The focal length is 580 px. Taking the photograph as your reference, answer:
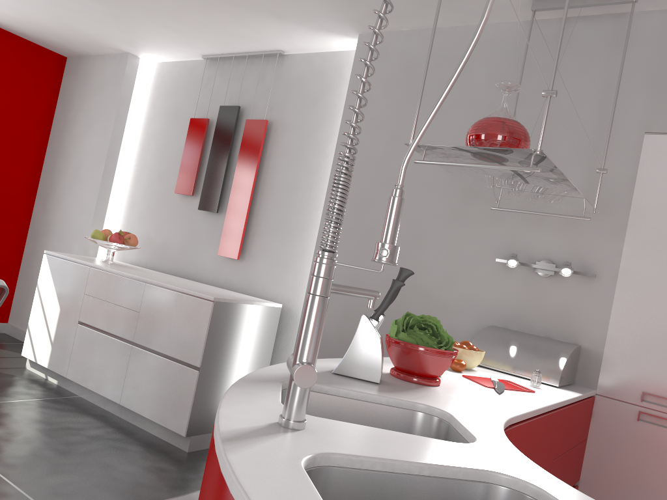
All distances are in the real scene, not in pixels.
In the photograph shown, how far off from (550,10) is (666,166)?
2.92ft

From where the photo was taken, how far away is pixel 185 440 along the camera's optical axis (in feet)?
10.7

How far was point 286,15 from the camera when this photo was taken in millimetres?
3466

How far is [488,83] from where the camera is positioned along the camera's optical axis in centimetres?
300

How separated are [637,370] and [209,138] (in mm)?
3294

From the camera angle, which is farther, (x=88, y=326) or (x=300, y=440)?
(x=88, y=326)

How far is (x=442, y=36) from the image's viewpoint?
125 inches

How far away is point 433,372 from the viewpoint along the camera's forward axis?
1723 millimetres

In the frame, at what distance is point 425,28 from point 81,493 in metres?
2.91

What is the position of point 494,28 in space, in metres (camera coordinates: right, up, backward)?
(0.84, 1.16, -3.02)

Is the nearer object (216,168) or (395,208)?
(395,208)

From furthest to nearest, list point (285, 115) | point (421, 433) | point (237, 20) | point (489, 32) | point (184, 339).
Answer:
1. point (285, 115)
2. point (237, 20)
3. point (184, 339)
4. point (489, 32)
5. point (421, 433)

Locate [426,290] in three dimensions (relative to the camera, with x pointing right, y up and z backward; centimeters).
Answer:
(49, -21, -302)

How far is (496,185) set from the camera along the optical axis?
7.56ft

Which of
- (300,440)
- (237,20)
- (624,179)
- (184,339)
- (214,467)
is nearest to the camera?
(214,467)

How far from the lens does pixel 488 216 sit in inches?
114

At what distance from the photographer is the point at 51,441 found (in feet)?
9.83

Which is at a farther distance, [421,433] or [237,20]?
[237,20]

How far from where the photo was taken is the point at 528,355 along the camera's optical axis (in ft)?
7.96

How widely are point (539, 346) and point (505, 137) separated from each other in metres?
1.05

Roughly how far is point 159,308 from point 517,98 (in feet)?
7.54

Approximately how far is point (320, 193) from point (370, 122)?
24.6 inches

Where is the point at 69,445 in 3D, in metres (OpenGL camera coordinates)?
(-1.36, -1.01, -2.98)
